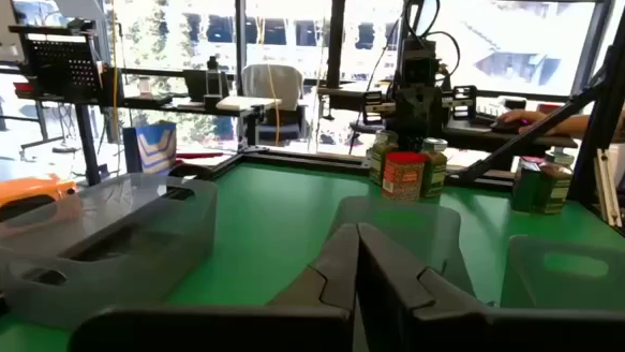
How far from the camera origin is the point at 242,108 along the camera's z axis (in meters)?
2.154

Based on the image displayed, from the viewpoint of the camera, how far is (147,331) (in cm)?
3.6

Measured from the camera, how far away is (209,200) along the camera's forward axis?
1.432ft

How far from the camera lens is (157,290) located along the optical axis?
0.339 metres

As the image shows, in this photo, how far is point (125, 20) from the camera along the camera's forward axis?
11.344 feet

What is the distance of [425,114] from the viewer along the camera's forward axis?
54.3cm

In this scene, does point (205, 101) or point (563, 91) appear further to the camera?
point (563, 91)

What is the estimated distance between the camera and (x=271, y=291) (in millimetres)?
381

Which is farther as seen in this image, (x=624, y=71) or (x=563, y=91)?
(x=563, y=91)

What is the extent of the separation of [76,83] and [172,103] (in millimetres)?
577

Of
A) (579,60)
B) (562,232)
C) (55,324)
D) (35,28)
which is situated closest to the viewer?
(55,324)

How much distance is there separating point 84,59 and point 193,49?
1436 mm

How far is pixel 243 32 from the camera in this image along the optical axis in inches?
132.09

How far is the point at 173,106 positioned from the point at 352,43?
179.9 centimetres

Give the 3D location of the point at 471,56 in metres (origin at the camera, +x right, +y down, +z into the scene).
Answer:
(1.434, -1.080, 3.082)

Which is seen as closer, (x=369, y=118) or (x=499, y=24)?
(x=369, y=118)

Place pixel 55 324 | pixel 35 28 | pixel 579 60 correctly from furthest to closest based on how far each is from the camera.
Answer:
pixel 579 60 → pixel 35 28 → pixel 55 324

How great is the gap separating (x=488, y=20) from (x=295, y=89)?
5.880 feet

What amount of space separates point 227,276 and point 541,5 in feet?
11.637

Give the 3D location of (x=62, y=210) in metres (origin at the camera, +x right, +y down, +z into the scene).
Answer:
(-0.274, 0.038, 0.387)

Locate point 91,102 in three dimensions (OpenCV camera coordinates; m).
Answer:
(-1.414, -0.470, 2.260)

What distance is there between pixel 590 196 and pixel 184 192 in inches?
29.15

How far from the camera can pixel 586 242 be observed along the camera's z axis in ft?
1.685
